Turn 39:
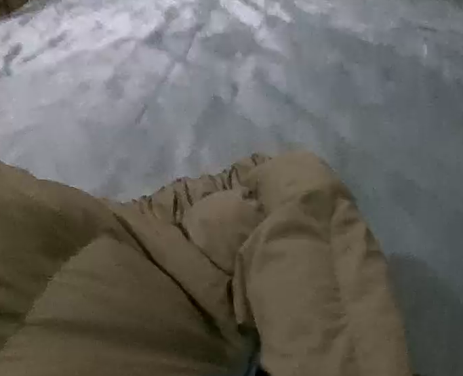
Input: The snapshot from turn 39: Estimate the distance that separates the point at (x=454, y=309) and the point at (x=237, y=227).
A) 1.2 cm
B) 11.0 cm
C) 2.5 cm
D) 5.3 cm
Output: B)
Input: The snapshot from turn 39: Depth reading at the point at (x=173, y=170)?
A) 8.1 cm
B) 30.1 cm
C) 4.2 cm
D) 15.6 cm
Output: B)
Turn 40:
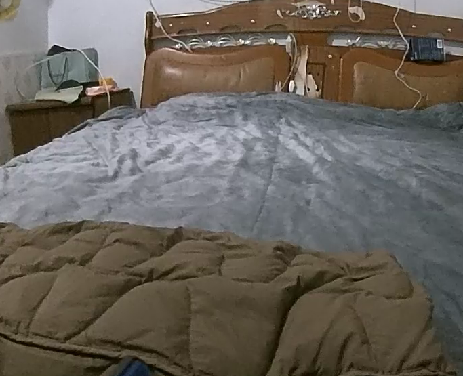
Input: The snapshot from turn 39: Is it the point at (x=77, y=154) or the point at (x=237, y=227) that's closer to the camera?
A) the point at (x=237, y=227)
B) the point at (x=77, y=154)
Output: A)
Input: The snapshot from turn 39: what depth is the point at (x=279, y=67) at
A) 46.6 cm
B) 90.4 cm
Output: A)
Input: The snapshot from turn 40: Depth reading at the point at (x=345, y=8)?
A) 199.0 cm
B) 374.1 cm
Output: A)
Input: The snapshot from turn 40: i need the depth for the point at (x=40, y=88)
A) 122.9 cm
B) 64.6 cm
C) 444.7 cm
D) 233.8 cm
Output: D)
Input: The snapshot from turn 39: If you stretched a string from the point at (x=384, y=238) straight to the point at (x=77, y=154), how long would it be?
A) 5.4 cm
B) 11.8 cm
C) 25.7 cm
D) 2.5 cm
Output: C)
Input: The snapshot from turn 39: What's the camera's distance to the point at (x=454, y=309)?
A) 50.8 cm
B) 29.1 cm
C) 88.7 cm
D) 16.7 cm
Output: D)
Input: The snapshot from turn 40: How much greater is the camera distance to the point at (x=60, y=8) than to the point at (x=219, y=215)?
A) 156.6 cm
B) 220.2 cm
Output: A)
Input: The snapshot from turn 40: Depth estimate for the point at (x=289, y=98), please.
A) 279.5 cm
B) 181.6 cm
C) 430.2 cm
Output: B)
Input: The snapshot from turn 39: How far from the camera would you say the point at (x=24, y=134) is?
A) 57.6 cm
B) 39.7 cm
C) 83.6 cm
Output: B)
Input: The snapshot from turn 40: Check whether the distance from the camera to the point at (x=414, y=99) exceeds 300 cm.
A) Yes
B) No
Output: B)
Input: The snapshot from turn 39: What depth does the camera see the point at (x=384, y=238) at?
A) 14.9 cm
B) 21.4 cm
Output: B)
